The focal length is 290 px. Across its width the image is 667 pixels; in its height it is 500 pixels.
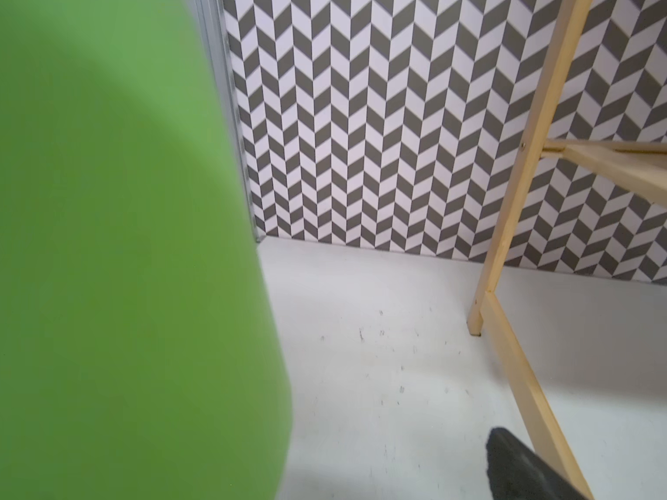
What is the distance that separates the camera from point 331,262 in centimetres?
41.2

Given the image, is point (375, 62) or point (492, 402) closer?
point (492, 402)

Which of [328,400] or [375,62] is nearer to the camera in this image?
[328,400]

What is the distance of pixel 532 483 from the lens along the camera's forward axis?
2.61 inches

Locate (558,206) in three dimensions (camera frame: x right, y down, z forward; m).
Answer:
(0.300, -0.055, 0.401)

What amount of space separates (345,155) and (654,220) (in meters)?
0.406

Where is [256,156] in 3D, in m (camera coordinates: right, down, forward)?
(-0.114, -0.130, 0.450)

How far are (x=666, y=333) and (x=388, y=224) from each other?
326mm

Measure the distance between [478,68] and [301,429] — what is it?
15.28 inches

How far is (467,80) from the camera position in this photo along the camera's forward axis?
0.349 metres

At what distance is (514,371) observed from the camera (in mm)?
227

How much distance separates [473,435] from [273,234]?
15.16 inches

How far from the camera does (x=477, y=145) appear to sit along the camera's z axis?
373mm

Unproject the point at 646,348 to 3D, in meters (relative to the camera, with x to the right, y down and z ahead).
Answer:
(0.313, 0.092, 0.289)

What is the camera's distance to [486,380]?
0.247 meters

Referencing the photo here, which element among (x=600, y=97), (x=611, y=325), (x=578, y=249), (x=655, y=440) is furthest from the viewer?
(x=578, y=249)

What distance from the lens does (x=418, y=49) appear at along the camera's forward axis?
0.348m

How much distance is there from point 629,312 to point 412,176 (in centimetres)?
29.5

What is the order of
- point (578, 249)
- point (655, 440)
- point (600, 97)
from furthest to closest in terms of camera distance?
point (578, 249) → point (600, 97) → point (655, 440)

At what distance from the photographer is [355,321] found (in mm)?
309

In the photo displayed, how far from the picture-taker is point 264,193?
0.472 m

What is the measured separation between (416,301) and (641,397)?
0.198m

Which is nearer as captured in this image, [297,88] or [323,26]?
[323,26]
